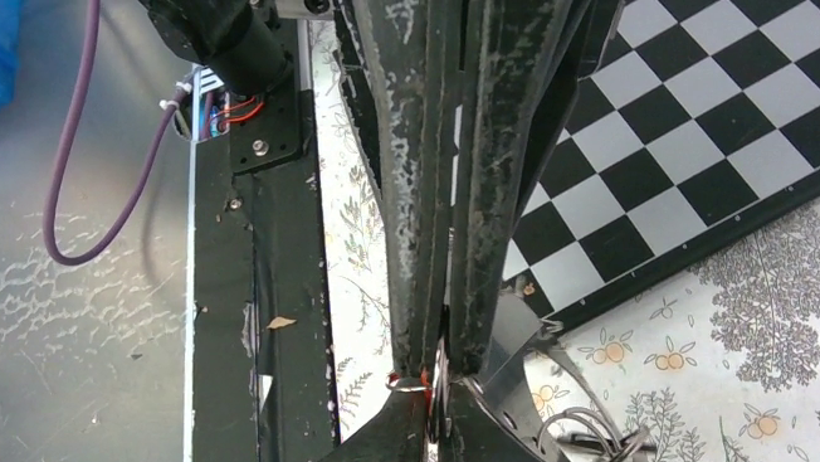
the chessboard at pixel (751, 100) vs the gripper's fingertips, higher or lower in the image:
Higher.
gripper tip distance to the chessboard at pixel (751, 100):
32.7 centimetres.
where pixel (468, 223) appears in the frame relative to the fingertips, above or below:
Above.
